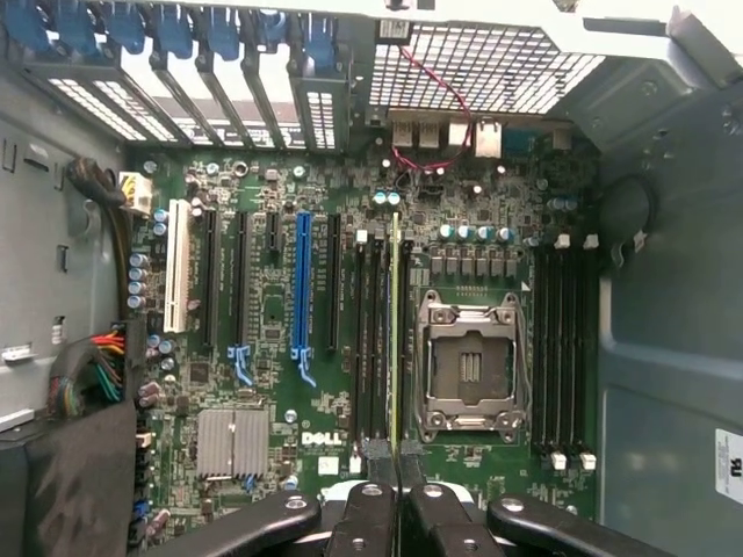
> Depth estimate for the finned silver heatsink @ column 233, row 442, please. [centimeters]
That's 29.8 centimeters.
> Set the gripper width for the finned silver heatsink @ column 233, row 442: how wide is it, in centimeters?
Approximately 4.4 centimeters.
